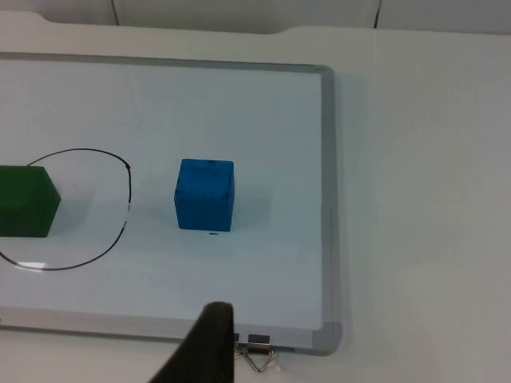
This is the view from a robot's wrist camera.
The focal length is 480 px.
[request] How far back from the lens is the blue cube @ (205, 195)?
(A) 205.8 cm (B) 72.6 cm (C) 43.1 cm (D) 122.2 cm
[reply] C
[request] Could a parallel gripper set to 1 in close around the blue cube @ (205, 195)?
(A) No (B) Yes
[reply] A
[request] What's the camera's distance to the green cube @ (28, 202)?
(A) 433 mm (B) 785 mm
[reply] A
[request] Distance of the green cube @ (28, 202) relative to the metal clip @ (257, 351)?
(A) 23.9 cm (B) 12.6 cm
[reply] A
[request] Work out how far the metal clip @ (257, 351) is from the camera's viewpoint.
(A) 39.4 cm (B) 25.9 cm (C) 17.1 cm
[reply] A
